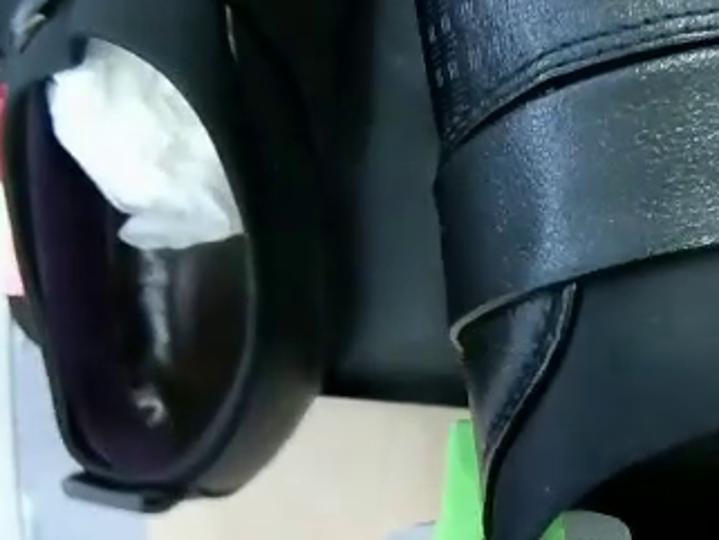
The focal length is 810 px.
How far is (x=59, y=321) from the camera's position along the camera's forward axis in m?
0.198

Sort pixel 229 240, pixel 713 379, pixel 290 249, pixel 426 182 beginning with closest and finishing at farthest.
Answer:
pixel 713 379, pixel 290 249, pixel 229 240, pixel 426 182

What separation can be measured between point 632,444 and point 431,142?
0.559 ft

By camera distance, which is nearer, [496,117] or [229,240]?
[496,117]

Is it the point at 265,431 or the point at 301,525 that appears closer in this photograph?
the point at 265,431

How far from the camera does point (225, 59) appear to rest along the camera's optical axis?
0.518 ft

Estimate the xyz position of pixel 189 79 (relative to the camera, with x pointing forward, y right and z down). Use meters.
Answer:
(0.153, -0.034, -0.036)

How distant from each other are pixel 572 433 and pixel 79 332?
148mm

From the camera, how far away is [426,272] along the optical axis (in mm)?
257

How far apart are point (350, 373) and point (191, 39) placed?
0.481ft

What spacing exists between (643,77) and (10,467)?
5.454 ft

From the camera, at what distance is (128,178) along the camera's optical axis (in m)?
0.196

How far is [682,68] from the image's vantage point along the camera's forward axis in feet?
0.281

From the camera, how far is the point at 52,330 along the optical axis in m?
0.195

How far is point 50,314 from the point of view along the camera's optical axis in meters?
0.197

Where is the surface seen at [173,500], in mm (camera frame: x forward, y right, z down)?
(177, -43, 52)

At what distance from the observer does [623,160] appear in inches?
3.46

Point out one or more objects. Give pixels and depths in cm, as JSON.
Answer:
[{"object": "pebble-grained black shoe", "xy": [675, 30], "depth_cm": 8.7}]
